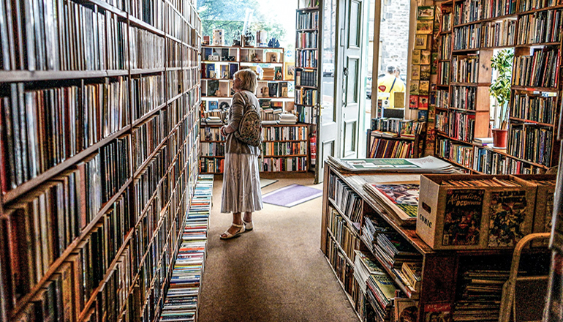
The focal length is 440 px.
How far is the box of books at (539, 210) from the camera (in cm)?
170.5
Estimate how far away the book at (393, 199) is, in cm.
226.6
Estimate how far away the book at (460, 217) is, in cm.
168.8
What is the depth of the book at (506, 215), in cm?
171.4
